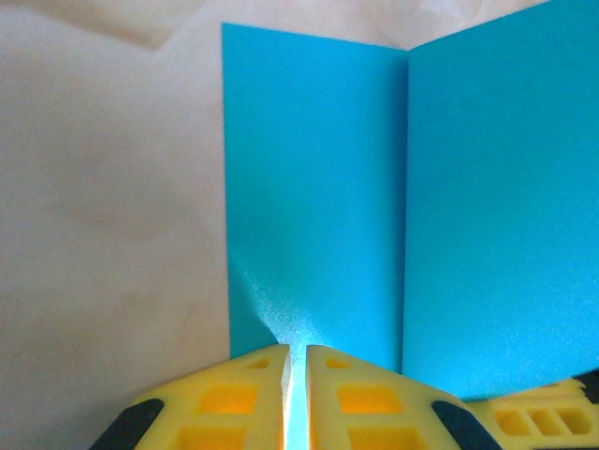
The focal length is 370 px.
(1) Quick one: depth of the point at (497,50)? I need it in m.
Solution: 0.071 metres.
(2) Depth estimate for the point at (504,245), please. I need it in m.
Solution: 0.088 metres.
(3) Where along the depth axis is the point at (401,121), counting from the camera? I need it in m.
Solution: 0.089 metres.
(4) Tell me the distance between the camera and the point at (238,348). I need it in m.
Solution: 0.080 metres.
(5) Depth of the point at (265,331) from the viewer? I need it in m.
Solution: 0.083 metres.
